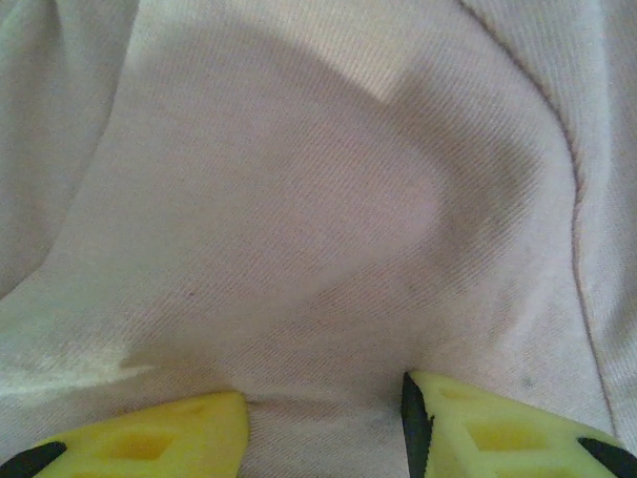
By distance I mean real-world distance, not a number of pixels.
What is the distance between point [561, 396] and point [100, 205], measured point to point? Roughly 11.6 cm
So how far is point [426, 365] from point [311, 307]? Roughly 3.1 cm
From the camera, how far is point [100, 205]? Roughly 7.8 cm
